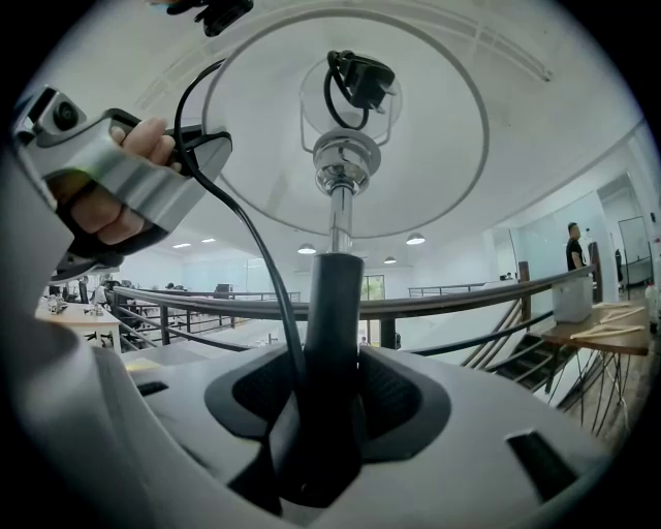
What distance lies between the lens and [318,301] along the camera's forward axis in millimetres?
93

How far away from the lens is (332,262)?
0.09 meters

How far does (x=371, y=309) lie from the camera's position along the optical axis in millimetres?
555

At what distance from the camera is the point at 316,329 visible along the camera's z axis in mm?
91

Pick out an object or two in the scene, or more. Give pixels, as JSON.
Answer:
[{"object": "shade", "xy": [434, 125]}]

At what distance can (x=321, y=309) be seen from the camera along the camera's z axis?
0.09 metres

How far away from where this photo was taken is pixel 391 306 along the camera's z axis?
0.55 meters

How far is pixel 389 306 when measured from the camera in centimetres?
55.1
